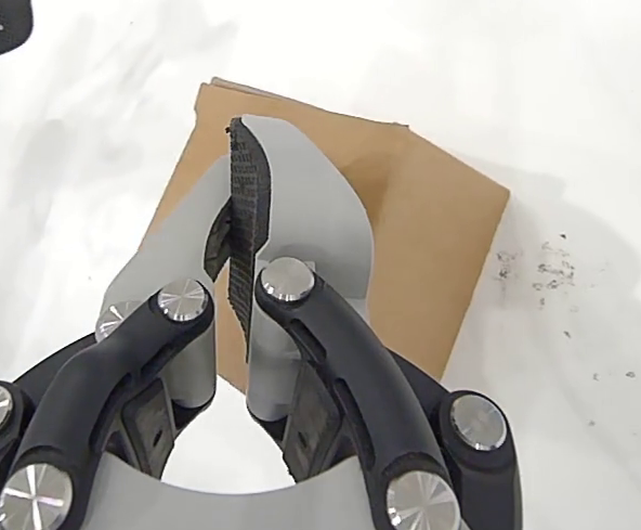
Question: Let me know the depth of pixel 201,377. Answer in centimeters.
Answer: About 8.8 cm.

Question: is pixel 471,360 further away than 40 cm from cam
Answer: Nope.

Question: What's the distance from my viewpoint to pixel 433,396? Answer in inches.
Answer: About 3.4 in.

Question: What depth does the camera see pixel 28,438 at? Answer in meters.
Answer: About 0.065 m.

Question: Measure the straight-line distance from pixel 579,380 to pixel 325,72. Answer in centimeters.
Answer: About 16.8 cm.

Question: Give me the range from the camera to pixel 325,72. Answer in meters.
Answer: About 0.253 m.

